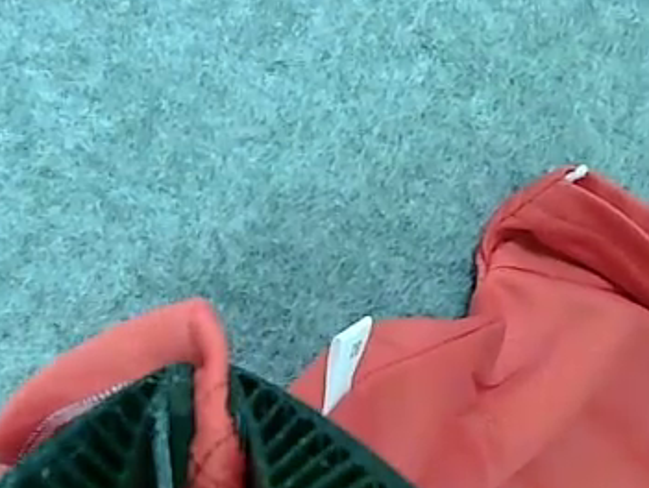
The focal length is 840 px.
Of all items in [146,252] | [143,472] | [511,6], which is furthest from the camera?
[511,6]

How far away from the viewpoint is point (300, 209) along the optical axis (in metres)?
0.236

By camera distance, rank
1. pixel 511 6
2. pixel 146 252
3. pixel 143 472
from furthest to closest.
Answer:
1. pixel 511 6
2. pixel 146 252
3. pixel 143 472

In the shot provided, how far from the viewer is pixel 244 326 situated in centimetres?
23.3

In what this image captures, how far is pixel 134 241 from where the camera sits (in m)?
0.222

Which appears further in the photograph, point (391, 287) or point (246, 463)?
point (391, 287)

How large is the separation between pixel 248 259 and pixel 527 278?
0.077m

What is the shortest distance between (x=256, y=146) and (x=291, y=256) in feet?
0.105

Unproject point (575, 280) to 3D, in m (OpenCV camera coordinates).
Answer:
(0.069, 0.010, 0.242)

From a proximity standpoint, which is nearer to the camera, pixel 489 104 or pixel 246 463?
pixel 246 463

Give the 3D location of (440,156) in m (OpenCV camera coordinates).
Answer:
(0.033, -0.025, 0.248)

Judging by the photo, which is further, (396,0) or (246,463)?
(396,0)

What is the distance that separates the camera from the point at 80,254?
0.715 feet

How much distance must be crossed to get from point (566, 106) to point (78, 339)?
0.514 ft

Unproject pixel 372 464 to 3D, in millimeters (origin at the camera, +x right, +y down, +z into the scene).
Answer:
(6, 27, 105)

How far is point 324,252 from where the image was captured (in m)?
0.239

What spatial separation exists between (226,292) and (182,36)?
70 mm

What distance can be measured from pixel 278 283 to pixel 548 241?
7.5 centimetres

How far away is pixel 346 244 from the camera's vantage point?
9.47 inches

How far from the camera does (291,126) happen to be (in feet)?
0.764

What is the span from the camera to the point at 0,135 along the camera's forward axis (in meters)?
0.209

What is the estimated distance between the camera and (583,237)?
236 millimetres

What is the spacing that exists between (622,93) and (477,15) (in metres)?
0.052
